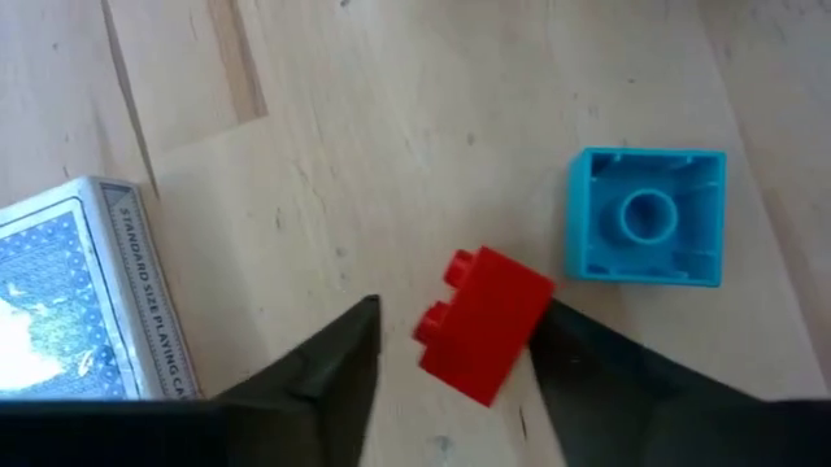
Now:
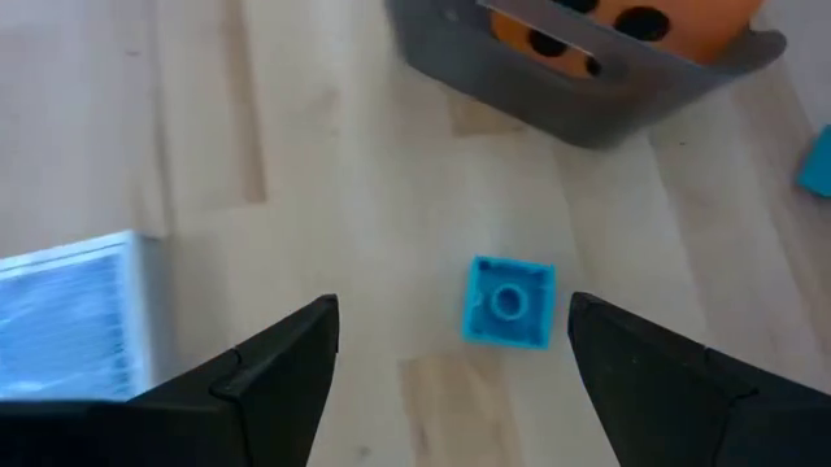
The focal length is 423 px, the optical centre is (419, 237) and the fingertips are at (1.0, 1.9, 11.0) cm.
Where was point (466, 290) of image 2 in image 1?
[570, 208]
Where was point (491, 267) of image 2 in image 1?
[611, 166]
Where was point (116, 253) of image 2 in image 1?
[68, 211]
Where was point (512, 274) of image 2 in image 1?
[642, 174]
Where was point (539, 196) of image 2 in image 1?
[667, 52]
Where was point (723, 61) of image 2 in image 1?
out of view
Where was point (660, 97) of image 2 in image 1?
out of view
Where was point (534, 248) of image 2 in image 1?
[664, 134]
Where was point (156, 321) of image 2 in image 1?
[145, 295]
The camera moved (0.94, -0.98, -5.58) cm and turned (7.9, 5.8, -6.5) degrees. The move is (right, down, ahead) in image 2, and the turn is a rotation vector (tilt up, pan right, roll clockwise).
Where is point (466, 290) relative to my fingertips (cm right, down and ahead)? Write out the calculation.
Match in image 1: (570, 208)
Lens distortion: small
Without the rotation = (570, 208) rotated by (-7.9, -5.8, 6.5) degrees = (523, 281)
Disparity in x = 523 - 466 = 57 px
Pixels from centre = 523 - 419 = 104 px
Depth = (focal length × move right - pixels from centre × move ahead) / disparity = (423 × 0.94 - 104 × (-5.58)) / 57 = (397.62 - (-580.32)) / 57 = 977.94 / 57 = 17.2 cm
Right of the camera = (x - centre x) × depth / focal length = (466 - 419) × 17.2 / 423 = 1.9 cm
Down from the camera = (y - centre y) × depth / focal length = (290 - 237) × 17.2 / 423 = 2.2 cm
From the fingertips = (right, down, depth) - fingertips = (1.9, 2.2, 17.2) - (1.0, 1.9, 11.0) = (0.9, 0.3, 6.2) cm
Is that point where the fingertips would close? no
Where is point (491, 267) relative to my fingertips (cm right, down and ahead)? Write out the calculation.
Match in image 1: (611, 166)
Lens distortion: small
Without the rotation = (611, 166) rotated by (-7.9, -5.8, 6.5) degrees = (563, 245)
Disparity in x = 563 - 491 = 72 px
Pixels from centre = 563 - 419 = 144 px
Depth = (focal length × move right - pixels from centre × move ahead) / disparity = (423 × 0.94 - 144 × (-5.58)) / 72 = (397.62 - (-803.52)) / 72 = 1201.14 / 72 = 16.7 cm
Right of the camera = (x - centre x) × depth / focal length = (491 - 419) × 16.7 / 423 = 2.8 cm
Down from the camera = (y - centre y) × depth / focal length = (267 - 237) × 16.7 / 423 = 1.2 cm
From the fingertips = (right, down, depth) - fingertips = (2.8, 1.2, 16.7) - (1.0, 1.9, 11.0) = (1.8, -0.7, 5.7) cm
Is that point where the fingertips would close? no
